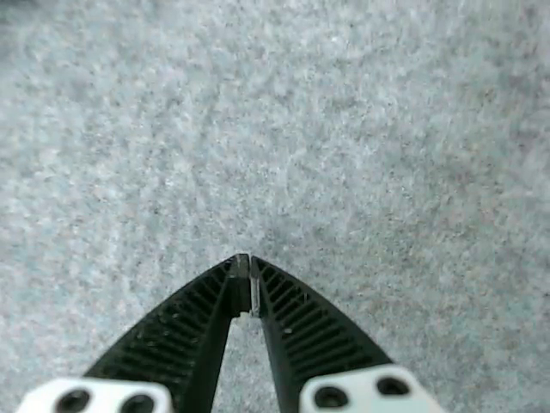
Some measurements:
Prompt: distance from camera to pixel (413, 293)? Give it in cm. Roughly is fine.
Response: approximately 13 centimetres

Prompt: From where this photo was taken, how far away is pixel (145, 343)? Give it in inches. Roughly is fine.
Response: approximately 3 inches

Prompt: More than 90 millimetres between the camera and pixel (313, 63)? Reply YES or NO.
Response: YES

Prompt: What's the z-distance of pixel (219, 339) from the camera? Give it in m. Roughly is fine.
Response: approximately 0.10 metres

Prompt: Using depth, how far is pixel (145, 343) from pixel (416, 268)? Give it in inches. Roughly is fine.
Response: approximately 3 inches

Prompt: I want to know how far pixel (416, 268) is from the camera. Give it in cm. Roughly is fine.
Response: approximately 13 centimetres

